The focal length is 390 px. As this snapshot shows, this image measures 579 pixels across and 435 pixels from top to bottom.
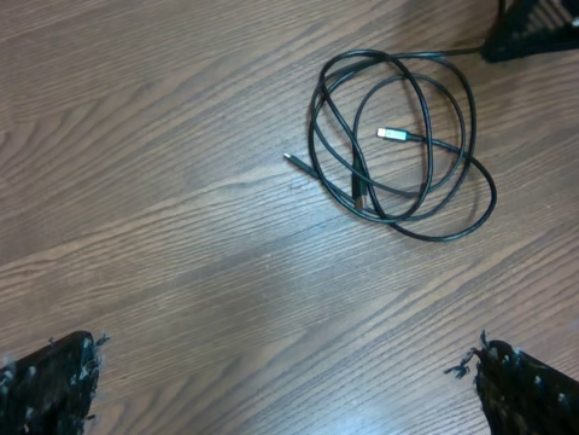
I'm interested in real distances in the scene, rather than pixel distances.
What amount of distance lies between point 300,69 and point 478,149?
0.646 feet

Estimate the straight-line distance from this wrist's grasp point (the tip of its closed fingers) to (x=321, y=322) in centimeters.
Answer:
29.0

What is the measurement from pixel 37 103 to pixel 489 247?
469 mm

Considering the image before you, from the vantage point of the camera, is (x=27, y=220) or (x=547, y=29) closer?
(x=547, y=29)

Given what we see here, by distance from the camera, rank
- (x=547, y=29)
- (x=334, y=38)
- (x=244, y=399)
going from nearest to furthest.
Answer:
(x=547, y=29)
(x=244, y=399)
(x=334, y=38)

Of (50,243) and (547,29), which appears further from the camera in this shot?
(50,243)

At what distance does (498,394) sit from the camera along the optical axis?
0.284 ft

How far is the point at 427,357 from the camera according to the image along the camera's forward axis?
1.235 ft

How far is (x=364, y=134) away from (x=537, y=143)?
0.18 m

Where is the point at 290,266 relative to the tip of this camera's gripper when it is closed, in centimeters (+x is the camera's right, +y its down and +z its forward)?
(0.1, 1.3, 28.4)

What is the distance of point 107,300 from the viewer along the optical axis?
0.37m

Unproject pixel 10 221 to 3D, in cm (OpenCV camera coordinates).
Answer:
(-26.8, 0.4, 37.6)

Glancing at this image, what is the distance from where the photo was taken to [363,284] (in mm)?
380

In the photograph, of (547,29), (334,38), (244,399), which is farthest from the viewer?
(334,38)

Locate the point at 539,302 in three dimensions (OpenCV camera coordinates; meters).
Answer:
(0.249, 0.084, 0.384)

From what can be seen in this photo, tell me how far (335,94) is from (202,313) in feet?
0.83

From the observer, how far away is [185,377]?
0.37 metres

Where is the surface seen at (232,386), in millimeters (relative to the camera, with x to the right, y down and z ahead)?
(-54, 159, 369)

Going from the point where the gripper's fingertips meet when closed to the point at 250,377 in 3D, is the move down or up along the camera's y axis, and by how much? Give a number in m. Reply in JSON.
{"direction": "down", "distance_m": 0.117}

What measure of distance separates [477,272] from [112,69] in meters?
0.41

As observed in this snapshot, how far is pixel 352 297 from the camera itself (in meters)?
0.38

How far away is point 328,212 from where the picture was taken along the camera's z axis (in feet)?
1.26

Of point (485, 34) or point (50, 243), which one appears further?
point (485, 34)

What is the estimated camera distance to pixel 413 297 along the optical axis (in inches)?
14.97

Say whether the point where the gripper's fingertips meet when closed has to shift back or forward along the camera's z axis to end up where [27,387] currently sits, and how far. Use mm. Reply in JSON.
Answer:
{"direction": "back", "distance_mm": 24}

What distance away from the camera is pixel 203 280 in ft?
1.23

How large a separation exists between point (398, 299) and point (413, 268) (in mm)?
33
